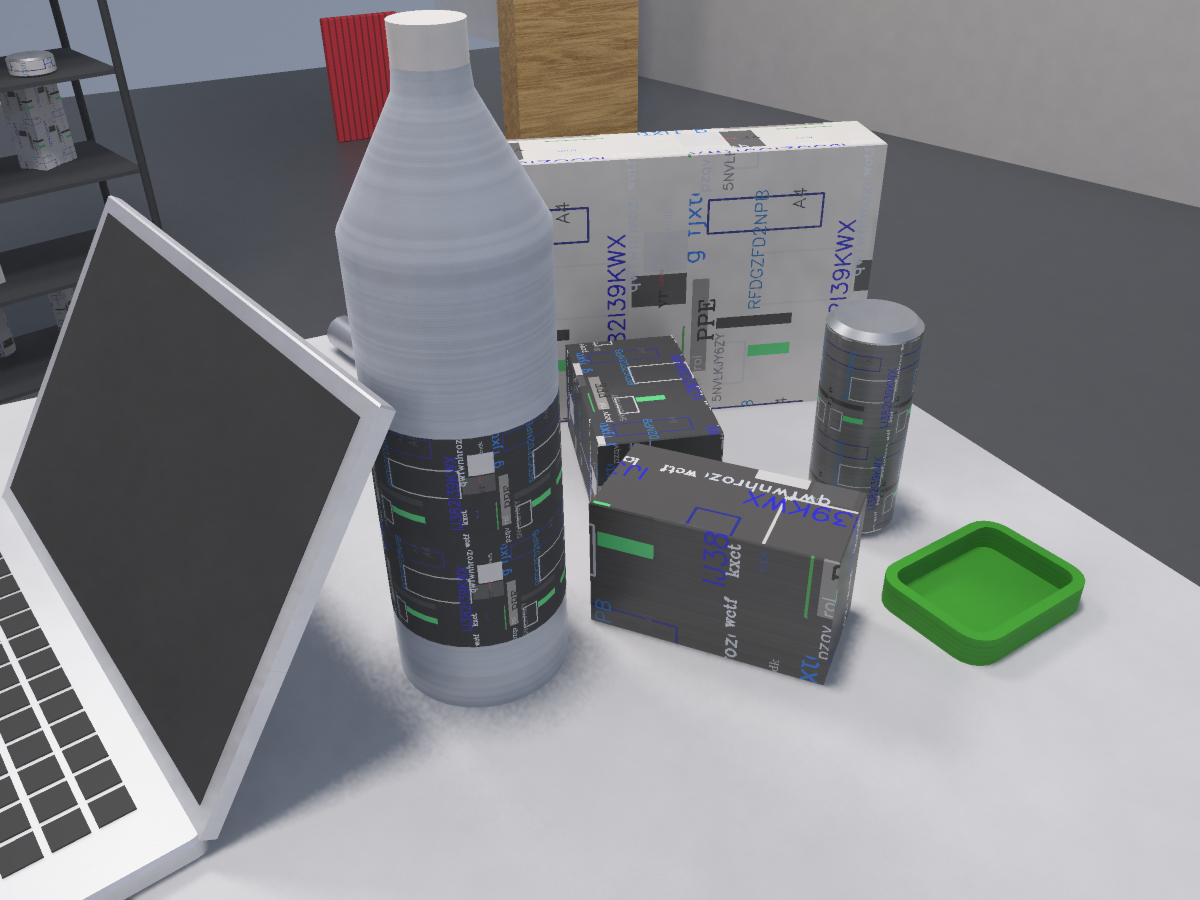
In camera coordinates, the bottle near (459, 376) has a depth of 41.8 cm.
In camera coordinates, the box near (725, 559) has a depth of 51.0 cm.
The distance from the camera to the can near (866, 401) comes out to 57.8 cm.
